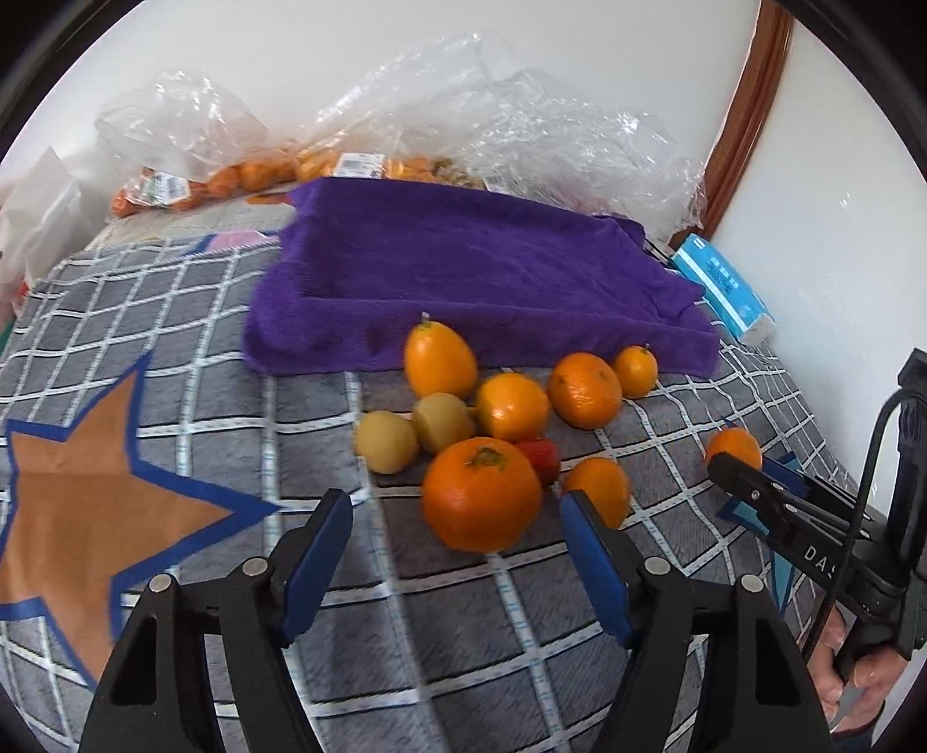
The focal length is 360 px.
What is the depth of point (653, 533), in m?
0.147
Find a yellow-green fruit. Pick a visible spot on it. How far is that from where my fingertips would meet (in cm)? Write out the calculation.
Where the fingertips would meet: pixel (457, 495), depth ≈ 13.1 cm
Yellow-green fruit: pixel (384, 438), depth ≈ 13.2 cm
Ahead = object depth − fingertip depth = 13.2 − 13.1 = 0.1 cm
Right of the fingertips ≈ -2.7 cm
Down from the fingertips ≈ -2.1 cm
Total distance = √(ahead² + right² + down²) = √(0.1² + (-2.7)² + (-2.1)²) = 3.4 cm
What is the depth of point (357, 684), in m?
0.084
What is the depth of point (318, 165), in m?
0.314
